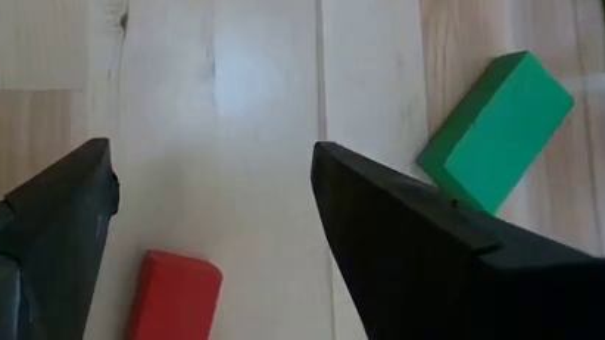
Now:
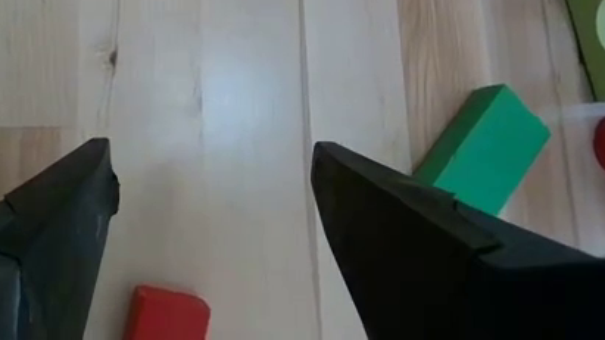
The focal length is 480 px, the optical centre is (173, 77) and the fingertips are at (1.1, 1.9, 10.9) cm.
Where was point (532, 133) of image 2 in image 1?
[554, 102]
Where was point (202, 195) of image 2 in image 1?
[216, 160]
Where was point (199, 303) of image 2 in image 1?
[211, 270]
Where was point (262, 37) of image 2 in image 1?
[277, 2]
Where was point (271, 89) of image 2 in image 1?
[286, 54]
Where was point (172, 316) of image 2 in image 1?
[183, 282]
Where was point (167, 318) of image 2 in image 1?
[177, 285]
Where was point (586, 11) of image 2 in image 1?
out of view
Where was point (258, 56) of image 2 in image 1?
[272, 21]
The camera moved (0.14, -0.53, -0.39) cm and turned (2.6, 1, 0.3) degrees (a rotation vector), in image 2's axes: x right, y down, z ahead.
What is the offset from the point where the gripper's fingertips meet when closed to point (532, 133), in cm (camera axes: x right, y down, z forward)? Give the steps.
Match in image 1: (554, 102)
Lens distortion: small
With the camera's turn undone = (554, 102) rotated by (-2.6, -1, -0.3) degrees = (542, 121)
Parallax in y = 121 - 133 = -12 px
Pixels from centre = 121 - 77 = 44 px
Depth = (focal length × move down - pixels from centre × move ahead) / parallax = (480 × (-0.53) - 44 × (-0.39)) / (-12) = (-254.4 - (-17.16)) / (-12) = -237.24 / (-12) = 19.8 cm
Right of the camera ≈ 15.0 cm
Down from the camera ≈ 2.3 cm
From the fingertips = (right, down, depth) - fingertips = (15.0, 2.3, 19.8) - (1.1, 1.9, 10.9) = (13.9, 0.4, 8.9) cm
Between the fingers? no
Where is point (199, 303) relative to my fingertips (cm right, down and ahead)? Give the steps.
Match in image 1: (211, 270)
Lens distortion: small
With the camera's turn undone = (211, 270) rotated by (-2.6, -1, -0.3) degrees = (204, 295)
Parallax in y = 295 - 303 = -8 px, too small to triangulate
Estimated depth ≈ 16.0 cm
Right of the camera = (x - centre x) × depth / focal length = (199 - 173) × 16.0 / 480 = 0.9 cm
Down from the camera = (y - centre y) × depth / focal length = (303 - 77) × 16.0 / 480 = 7.5 cm
From the fingertips = (right, down, depth) - fingertips = (0.9, 7.5, 16.0) - (1.1, 1.9, 10.9) = (-0.2, 5.6, 5.1) cm
Between the fingers? no
